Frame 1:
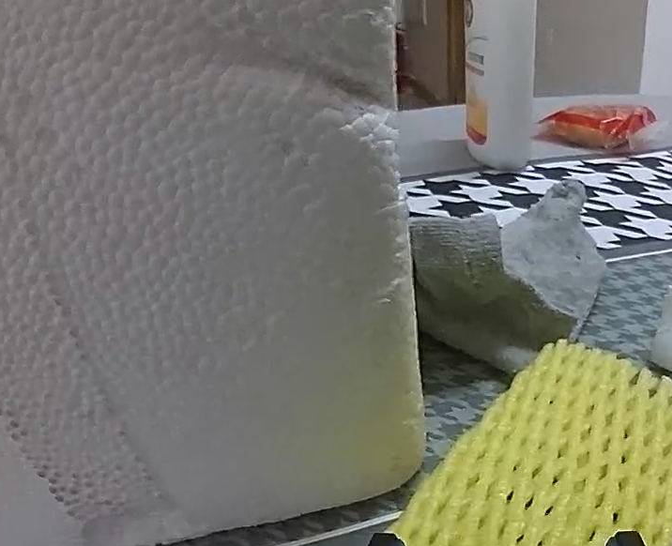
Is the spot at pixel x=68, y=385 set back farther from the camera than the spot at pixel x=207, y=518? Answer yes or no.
No.
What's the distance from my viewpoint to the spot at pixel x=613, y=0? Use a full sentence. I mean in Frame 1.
From the lens, the spot at pixel x=613, y=0 is about 1307 mm away.
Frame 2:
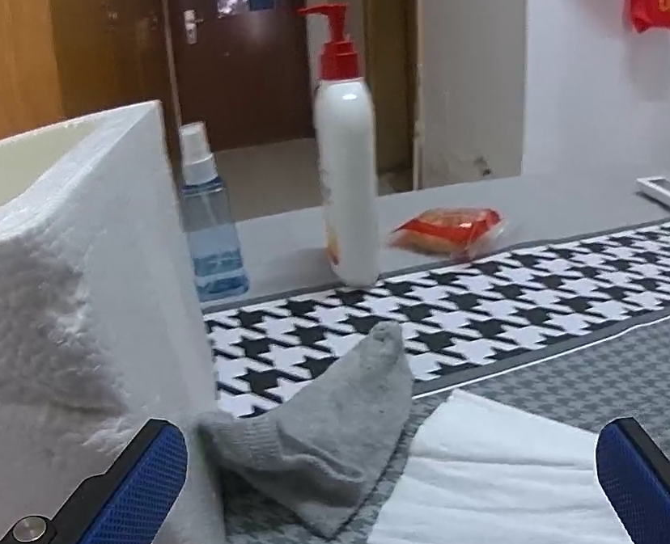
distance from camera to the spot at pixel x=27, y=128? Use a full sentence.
Seen from the camera, the spot at pixel x=27, y=128 lies at a depth of 1133 mm.
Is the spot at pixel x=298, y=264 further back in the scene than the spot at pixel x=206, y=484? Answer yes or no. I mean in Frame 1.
No.
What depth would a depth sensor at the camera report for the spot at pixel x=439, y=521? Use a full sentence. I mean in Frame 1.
The z-distance from the camera to the spot at pixel x=439, y=521 is 136 mm.
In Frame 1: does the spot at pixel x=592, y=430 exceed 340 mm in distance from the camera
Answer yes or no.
No.
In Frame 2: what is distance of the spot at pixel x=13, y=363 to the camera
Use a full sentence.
The distance from the camera to the spot at pixel x=13, y=363 is 92 mm.
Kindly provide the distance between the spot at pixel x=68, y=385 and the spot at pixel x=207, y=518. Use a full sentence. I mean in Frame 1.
As the crow flies, the spot at pixel x=68, y=385 to the spot at pixel x=207, y=518 is 58 mm.
